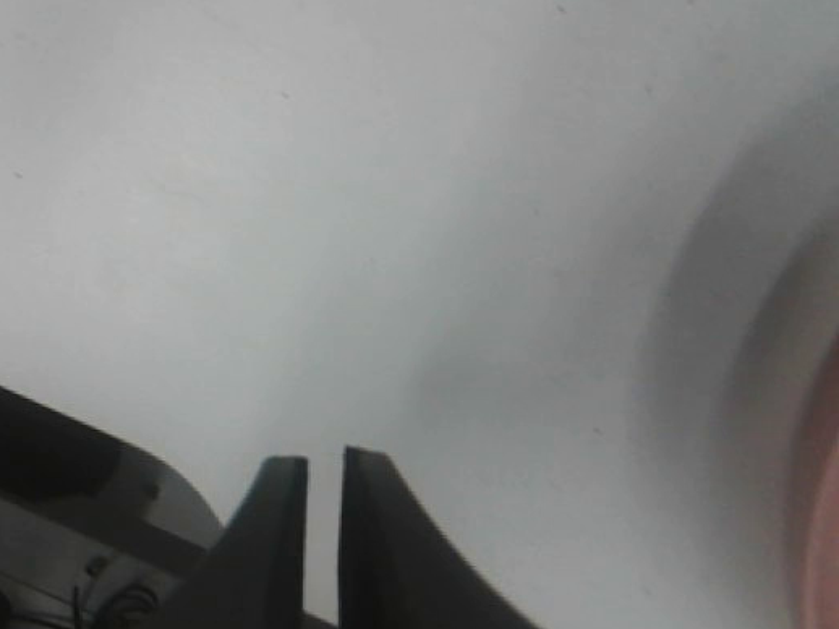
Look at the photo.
From the wrist cam's point of view, where is the plate at pixel (x=823, y=594) relative to the gripper's aim, horizontally and vertically? (in cm) Format: JSON Count right and down as positive.
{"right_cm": 13.1, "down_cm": 7.3}

Please estimate how far the plate at pixel (x=823, y=594) lies ahead of the gripper tips along its pointing axis. (in cm) Format: JSON
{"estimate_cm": 6.6}

